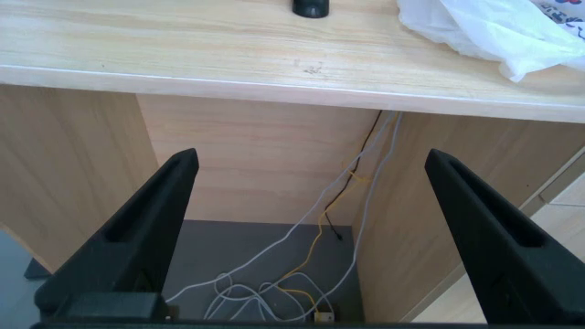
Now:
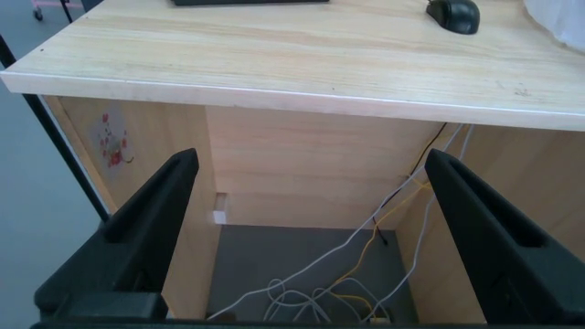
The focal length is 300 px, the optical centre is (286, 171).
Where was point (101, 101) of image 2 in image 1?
out of view
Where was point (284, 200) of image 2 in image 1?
[233, 194]
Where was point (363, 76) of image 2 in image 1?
[166, 56]
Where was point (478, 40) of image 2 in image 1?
[321, 24]
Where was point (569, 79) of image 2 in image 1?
[390, 59]
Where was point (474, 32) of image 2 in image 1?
[321, 16]
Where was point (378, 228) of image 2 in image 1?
[331, 224]
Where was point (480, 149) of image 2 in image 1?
[407, 141]
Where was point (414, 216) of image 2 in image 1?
[363, 211]
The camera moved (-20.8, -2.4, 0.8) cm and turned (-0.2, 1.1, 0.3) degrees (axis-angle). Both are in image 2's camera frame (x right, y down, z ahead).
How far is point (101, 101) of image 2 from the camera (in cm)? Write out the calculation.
In image 1: out of view, so can't triangulate
Estimated depth ≈ 34.4 cm
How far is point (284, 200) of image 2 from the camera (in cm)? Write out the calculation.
In image 1: (233, 194)
Lens distortion: small
Corrected for the turn = (233, 194) rotated by (0.2, -1.1, -0.3) degrees = (227, 193)
Shift in x = 227 − 284 = -57 px
Pixels from centre = 227 − 286 = -59 px
Depth = (focal length × move right − pixels from centre × move ahead) ÷ shift = (300 × (-20.8) − (-59) × 0.8) ÷ (-57) = (-6240 − (-47.2)) ÷ (-57) = -6192.8 ÷ (-57) = 108.6 cm
